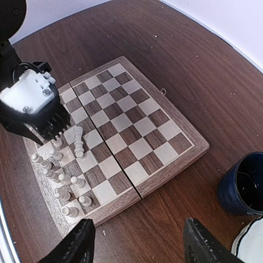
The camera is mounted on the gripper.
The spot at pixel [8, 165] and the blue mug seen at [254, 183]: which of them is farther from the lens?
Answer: the spot at pixel [8, 165]
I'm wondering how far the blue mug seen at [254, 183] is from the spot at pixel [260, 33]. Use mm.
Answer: about 389mm
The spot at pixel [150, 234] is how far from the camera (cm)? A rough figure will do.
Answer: about 26cm
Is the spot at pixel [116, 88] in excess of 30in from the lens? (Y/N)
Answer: N
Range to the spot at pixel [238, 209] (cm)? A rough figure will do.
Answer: about 21cm
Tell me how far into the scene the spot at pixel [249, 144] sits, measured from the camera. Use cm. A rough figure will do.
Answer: about 31cm
